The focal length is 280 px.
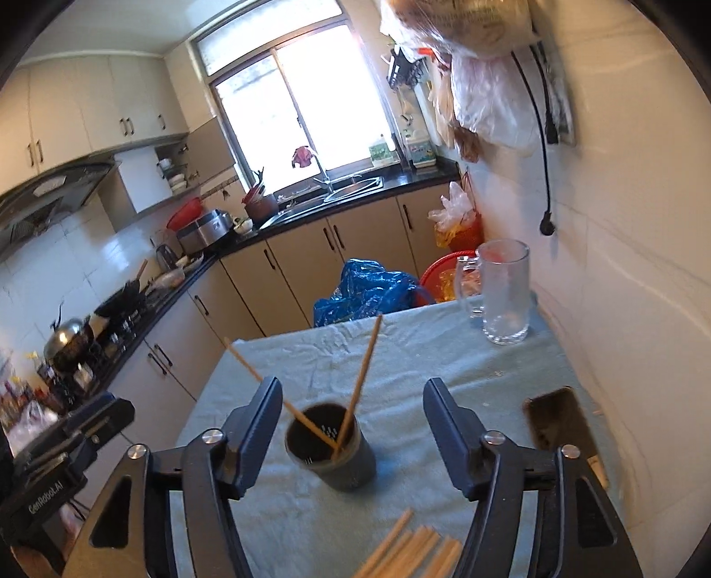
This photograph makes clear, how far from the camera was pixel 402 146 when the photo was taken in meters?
1.542

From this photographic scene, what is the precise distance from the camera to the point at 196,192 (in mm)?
1848

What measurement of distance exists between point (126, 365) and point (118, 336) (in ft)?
0.777

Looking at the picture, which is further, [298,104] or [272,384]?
[298,104]

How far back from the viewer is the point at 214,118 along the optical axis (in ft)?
5.102

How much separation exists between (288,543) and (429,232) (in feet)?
4.496

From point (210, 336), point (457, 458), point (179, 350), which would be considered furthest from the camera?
point (210, 336)

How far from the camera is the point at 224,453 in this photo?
0.068 meters

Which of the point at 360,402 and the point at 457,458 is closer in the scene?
the point at 457,458

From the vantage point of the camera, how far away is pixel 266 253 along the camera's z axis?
1500mm

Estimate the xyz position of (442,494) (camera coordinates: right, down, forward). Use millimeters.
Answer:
(100, 227, 236)

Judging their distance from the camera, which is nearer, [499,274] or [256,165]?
[499,274]

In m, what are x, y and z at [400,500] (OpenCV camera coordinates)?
(0.053, 0.239, 0.245)

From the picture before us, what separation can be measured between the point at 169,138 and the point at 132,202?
635 mm

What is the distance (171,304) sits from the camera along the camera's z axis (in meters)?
1.102

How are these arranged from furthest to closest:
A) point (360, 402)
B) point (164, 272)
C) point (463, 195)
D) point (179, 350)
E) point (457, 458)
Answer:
point (164, 272) → point (179, 350) → point (463, 195) → point (360, 402) → point (457, 458)

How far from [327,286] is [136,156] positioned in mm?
1514

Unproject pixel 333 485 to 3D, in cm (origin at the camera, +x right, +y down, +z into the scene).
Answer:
(-2.6, 22.8, 26.4)

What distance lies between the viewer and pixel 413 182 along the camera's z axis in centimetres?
126.1

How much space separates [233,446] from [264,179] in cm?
190.5

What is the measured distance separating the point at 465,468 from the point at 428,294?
724mm

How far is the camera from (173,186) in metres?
1.578

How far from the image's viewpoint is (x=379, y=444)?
1.054 feet
